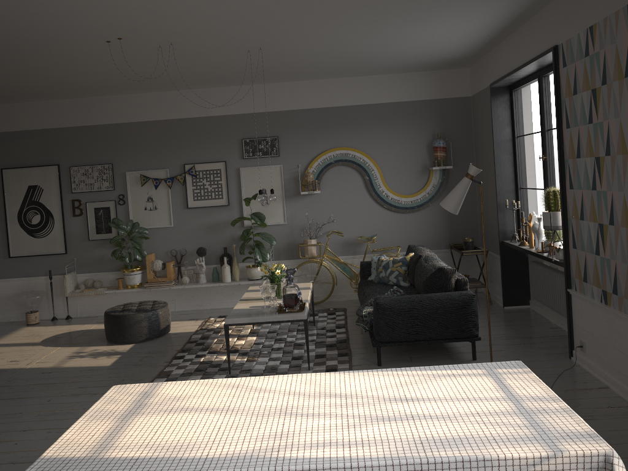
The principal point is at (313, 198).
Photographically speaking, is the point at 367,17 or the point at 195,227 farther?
the point at 195,227

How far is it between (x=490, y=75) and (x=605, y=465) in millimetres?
5355

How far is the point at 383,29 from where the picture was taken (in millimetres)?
4994

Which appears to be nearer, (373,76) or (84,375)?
(84,375)

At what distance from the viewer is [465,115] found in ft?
23.8

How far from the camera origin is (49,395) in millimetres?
4585

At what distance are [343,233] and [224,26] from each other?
358 centimetres

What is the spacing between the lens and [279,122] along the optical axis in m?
7.34

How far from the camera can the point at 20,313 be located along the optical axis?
24.8 feet

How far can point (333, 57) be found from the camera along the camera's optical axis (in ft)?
19.7

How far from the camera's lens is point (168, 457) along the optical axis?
1787 millimetres

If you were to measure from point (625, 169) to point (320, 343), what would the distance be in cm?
321

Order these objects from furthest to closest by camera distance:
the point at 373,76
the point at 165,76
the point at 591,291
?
1. the point at 373,76
2. the point at 165,76
3. the point at 591,291

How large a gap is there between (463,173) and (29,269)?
20.0 ft

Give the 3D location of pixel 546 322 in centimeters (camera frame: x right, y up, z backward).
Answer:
(242, -130, -566)

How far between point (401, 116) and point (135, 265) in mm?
4153

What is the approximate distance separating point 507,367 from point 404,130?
17.0ft

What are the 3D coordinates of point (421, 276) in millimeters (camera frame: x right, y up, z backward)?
(1039, -757, -5236)

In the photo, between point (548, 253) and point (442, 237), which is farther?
point (442, 237)

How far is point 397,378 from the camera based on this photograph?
2.33 metres

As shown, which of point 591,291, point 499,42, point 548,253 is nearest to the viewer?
point 591,291

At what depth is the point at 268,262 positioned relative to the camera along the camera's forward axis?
738 cm

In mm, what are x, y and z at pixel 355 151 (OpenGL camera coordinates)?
(555, 626, -7280)
